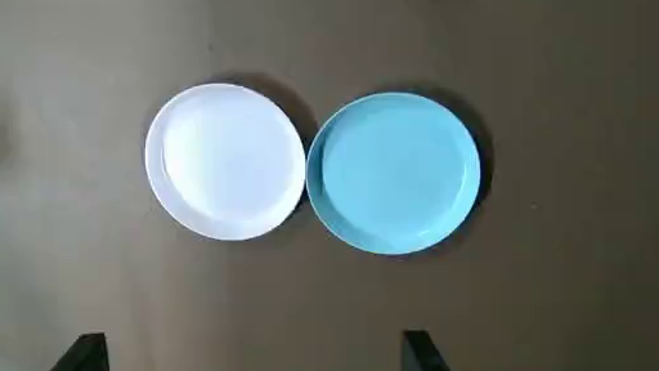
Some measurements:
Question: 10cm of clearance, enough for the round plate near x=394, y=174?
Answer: No.

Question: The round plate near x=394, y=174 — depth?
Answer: About 54.6cm.

